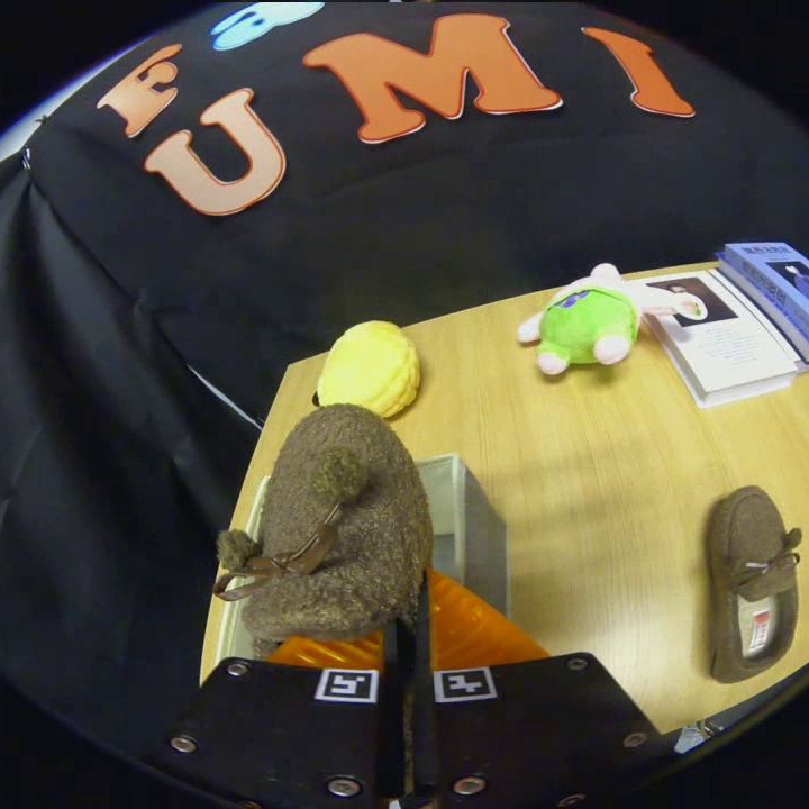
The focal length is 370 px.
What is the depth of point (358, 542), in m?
0.117
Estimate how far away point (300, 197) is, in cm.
55.2
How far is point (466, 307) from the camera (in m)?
0.728
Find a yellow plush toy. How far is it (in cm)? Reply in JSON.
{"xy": [370, 369], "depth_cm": 48.9}
